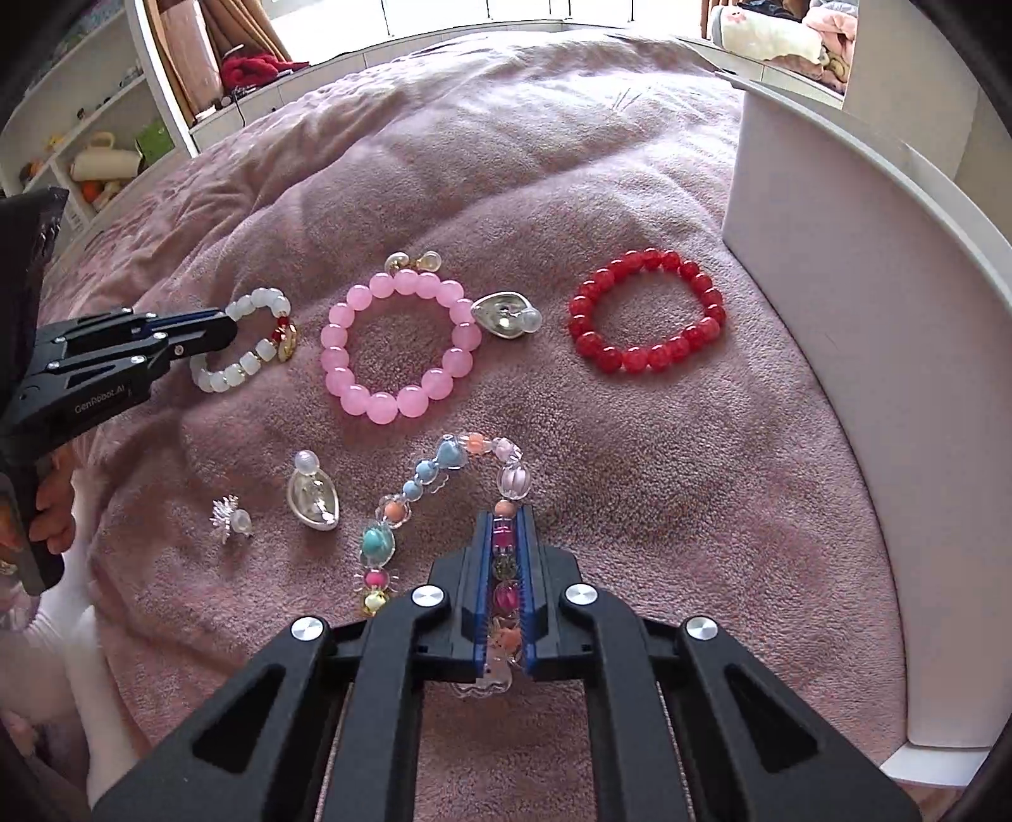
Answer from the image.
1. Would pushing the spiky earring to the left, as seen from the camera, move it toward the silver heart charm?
No.
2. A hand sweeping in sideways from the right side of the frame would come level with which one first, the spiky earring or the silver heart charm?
The silver heart charm.
